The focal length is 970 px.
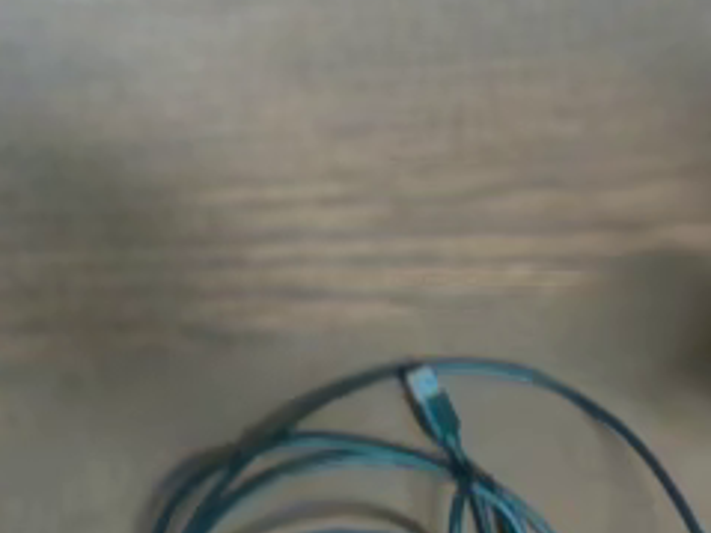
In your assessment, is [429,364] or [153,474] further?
[429,364]

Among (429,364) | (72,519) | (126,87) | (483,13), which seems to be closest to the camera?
(72,519)

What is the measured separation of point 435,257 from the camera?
44.4 cm

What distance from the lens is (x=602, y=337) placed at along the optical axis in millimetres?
446

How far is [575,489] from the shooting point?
408mm

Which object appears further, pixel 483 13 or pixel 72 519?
pixel 483 13

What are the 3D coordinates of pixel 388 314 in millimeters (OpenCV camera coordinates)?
(15, 21, 424)

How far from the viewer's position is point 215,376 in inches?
15.43

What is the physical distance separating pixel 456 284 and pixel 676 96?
0.188 metres

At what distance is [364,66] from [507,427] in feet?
0.629

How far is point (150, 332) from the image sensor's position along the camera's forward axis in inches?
15.51

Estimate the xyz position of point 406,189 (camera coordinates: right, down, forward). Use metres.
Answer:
(0.024, -0.036, 0.456)

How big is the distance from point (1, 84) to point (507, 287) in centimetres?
24.1

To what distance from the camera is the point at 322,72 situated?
47.5 centimetres

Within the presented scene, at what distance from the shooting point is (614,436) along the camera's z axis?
16.69 inches

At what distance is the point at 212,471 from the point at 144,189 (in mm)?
128

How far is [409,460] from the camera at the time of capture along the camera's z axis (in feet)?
1.290

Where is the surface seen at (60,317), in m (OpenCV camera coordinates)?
(-0.116, 0.020, 0.388)

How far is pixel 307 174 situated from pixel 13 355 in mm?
152

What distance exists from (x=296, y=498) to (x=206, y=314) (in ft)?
0.278

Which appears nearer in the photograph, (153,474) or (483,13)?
(153,474)

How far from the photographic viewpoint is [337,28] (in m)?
0.490

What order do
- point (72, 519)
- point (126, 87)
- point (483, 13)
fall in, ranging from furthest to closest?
point (483, 13), point (126, 87), point (72, 519)
